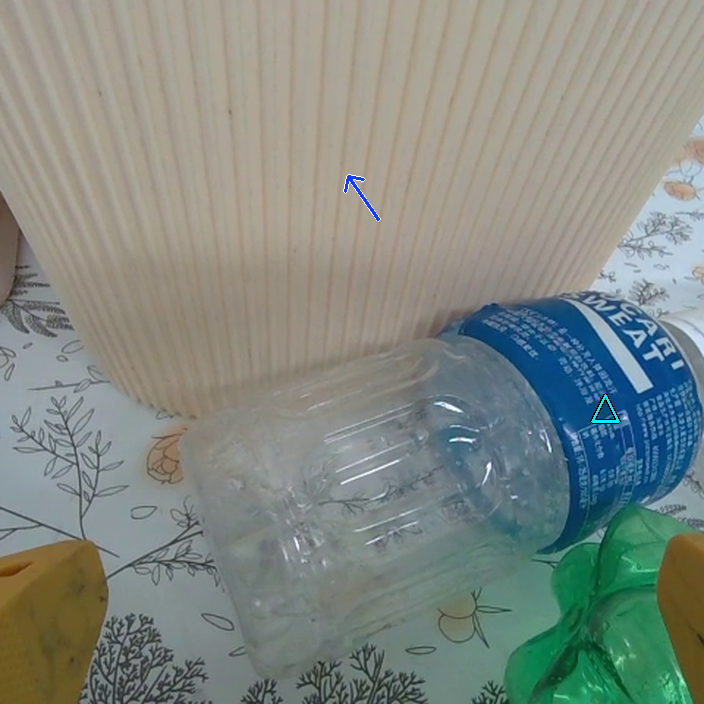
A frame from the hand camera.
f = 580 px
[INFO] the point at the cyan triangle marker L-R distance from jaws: 5.1 centimeters to the right.
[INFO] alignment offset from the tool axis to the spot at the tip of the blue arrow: 0.7 centimeters to the left and 5.3 centimeters up.
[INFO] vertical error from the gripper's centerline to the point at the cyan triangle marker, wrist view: 0.4 centimeters up.
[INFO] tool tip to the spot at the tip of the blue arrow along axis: 5.6 centimeters.
